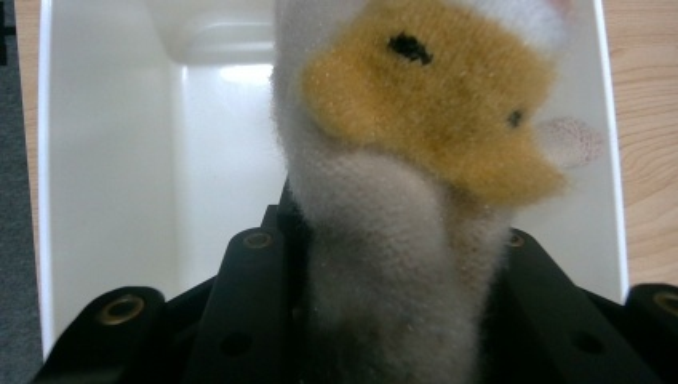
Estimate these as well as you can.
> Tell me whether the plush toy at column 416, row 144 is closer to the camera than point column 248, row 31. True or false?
true
